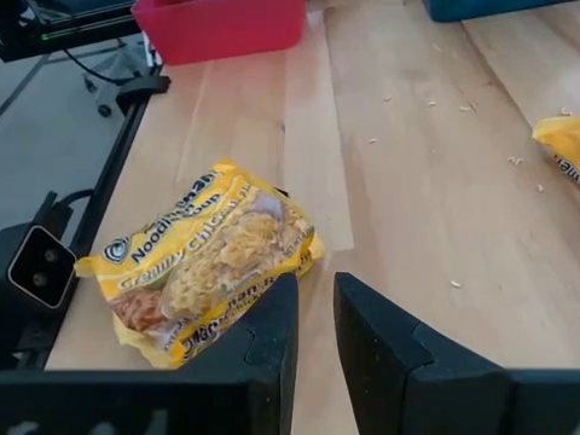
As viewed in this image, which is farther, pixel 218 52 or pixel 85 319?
pixel 218 52

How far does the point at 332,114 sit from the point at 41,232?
0.24 meters

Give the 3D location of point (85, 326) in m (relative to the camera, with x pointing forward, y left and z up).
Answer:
(0.249, 0.132, -0.071)

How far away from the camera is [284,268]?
21.9 cm

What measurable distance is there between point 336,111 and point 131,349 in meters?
0.25

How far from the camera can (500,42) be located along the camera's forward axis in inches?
14.53

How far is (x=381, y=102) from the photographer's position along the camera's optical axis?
345mm

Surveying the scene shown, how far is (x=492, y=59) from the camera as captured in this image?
35.5 cm

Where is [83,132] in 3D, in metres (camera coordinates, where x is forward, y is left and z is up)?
(1.982, 1.053, 0.435)

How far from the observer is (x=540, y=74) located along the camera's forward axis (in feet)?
1.08

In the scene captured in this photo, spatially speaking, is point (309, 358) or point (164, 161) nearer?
point (309, 358)

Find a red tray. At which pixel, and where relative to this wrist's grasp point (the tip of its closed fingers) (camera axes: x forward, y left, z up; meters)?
[220,24], offset (0.312, 0.083, 0.226)

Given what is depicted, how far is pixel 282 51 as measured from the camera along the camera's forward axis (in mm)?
438

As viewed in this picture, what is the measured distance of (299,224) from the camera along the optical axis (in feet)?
0.74

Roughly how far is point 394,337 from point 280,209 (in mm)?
169

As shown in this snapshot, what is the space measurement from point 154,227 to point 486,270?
199mm

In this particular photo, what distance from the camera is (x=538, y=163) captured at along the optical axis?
268 millimetres

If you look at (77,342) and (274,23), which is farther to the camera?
(274,23)
